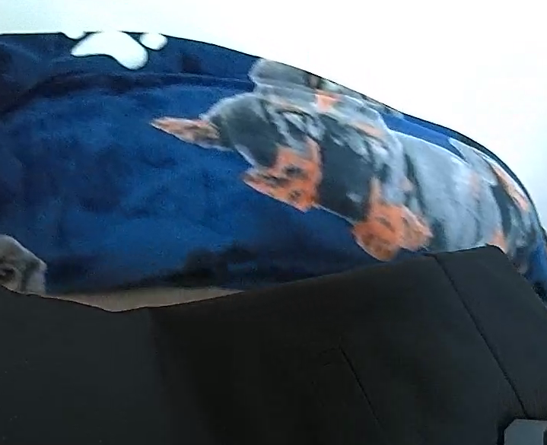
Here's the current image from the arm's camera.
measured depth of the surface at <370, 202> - 37 cm.
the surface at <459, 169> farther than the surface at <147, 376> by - 28 cm.
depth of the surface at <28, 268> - 26 cm.
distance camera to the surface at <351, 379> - 19 cm.
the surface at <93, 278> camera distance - 28 cm.
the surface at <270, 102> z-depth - 38 cm.
